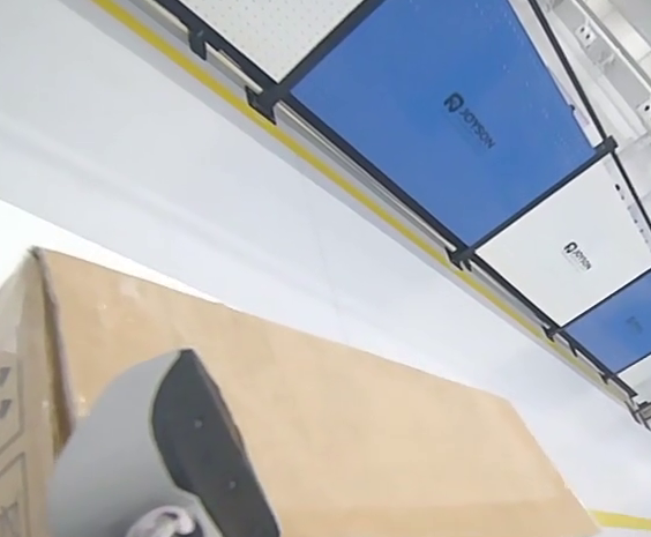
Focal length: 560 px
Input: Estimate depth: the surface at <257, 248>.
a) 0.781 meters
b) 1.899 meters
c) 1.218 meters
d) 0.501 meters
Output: b
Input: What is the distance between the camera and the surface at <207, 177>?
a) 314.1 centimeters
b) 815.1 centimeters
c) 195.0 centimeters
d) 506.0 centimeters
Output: c
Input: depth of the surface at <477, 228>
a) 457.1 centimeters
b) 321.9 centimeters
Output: b
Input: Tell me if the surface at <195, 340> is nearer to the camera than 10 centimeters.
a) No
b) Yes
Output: a
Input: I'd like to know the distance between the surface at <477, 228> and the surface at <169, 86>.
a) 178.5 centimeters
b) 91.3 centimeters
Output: a
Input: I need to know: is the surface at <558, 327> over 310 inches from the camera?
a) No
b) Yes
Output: a
